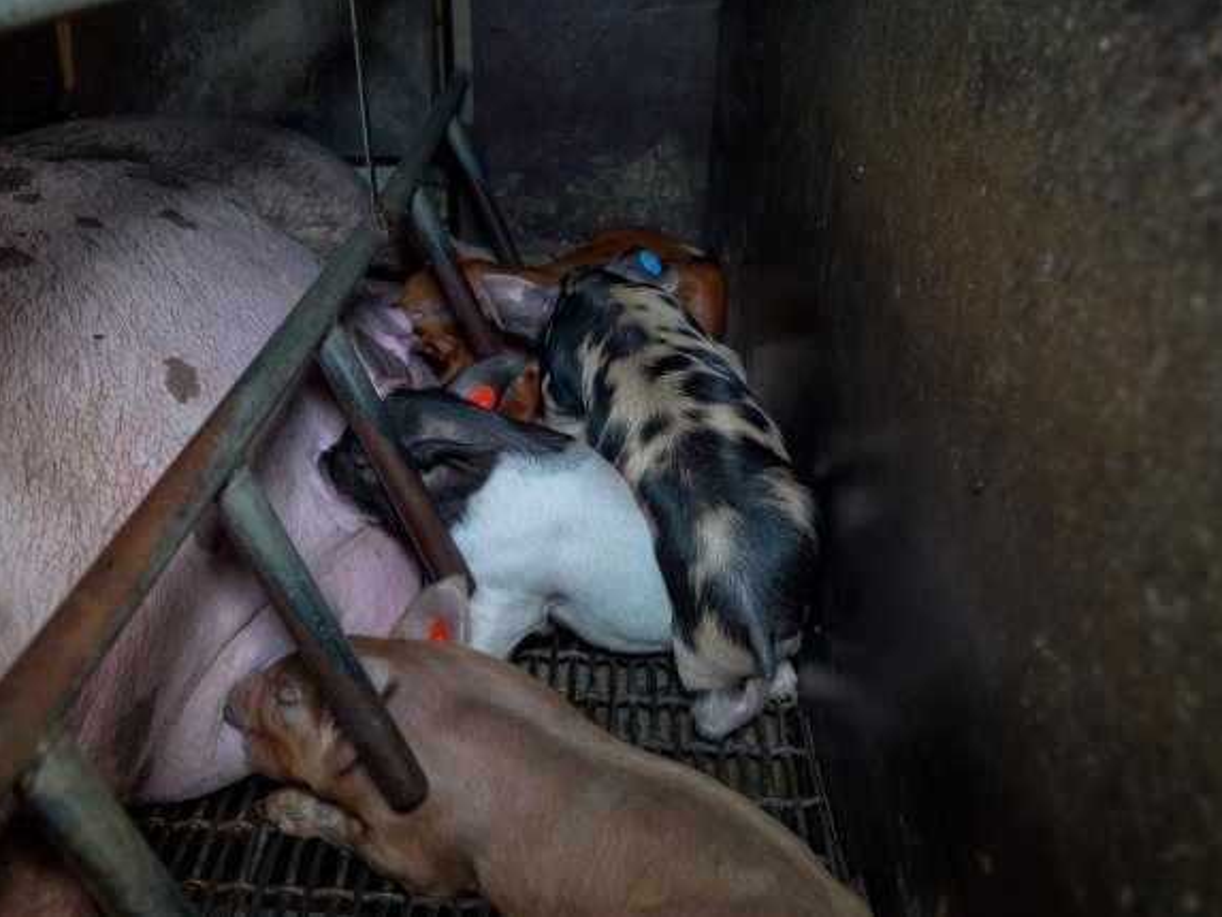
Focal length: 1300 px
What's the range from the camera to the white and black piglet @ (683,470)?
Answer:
About 97.6 centimeters.
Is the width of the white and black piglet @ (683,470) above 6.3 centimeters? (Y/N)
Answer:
Y.
